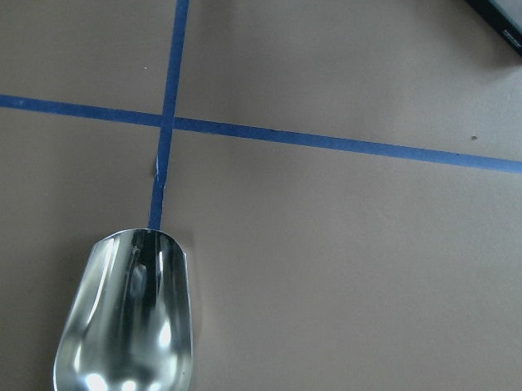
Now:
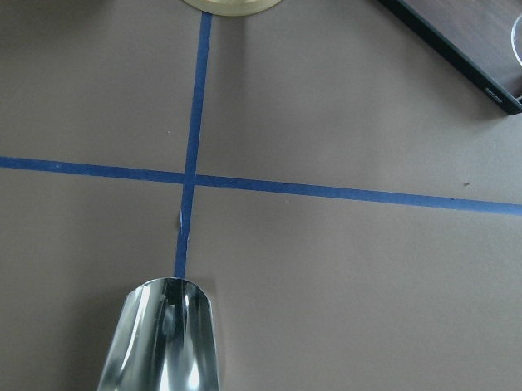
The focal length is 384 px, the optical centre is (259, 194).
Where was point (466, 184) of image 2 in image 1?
[474, 138]
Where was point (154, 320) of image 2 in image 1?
[124, 273]
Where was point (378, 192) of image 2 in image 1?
[376, 143]
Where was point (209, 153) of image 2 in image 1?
[190, 93]
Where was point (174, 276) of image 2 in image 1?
[149, 227]
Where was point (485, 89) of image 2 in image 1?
[503, 31]
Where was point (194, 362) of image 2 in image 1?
[166, 318]
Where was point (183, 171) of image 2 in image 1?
[160, 112]
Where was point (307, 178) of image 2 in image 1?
[298, 126]
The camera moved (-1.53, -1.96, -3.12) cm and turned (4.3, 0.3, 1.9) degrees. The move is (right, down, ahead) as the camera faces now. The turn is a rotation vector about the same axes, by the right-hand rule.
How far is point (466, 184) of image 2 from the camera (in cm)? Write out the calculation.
Match in image 1: (474, 138)
Lens distortion: small
With the camera's turn undone = (474, 138) rotated by (-4.3, -0.3, -1.9) degrees = (468, 160)
Parallax in y = 160 - 184 = -24 px
Pixels from centre = 160 - 194 = -34 px
Depth = (focal length * move down - pixels from centre * move ahead) / parallax = (384 * (-1.96) - (-34) * (-3.12)) / (-24) = (-752.64 - 106.08) / (-24) = -858.72 / (-24) = 35.8 cm
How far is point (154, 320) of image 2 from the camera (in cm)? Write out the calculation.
Match in image 1: (124, 273)
Lens distortion: small
With the camera's turn undone = (124, 273) rotated by (-4.3, -0.3, -1.9) degrees = (122, 308)
Parallax in x = 122 - 154 = -32 px
Pixels from centre = 122 - 259 = -137 px
Depth = (focal length * move right - pixels from centre * move ahead) / parallax = (384 * (-1.53) - (-137) * (-3.12)) / (-32) = (-587.52 - 427.44) / (-32) = -1014.96 / (-32) = 31.7 cm
